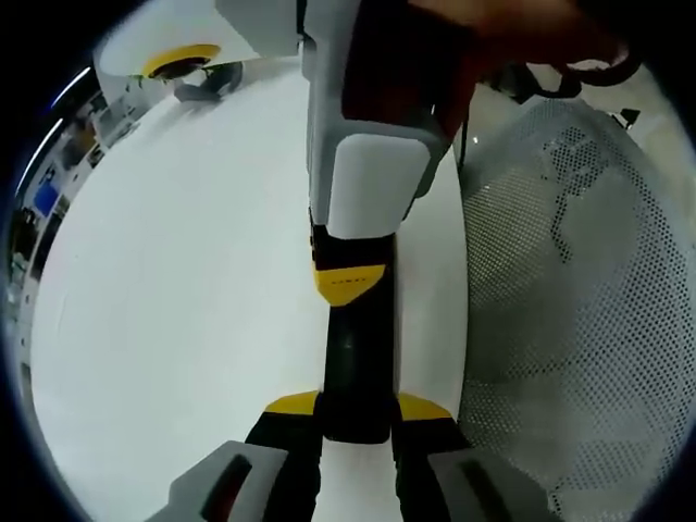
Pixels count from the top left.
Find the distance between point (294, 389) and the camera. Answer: 125 mm
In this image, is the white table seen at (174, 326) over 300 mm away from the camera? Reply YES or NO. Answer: NO
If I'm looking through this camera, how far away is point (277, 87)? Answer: 302 mm
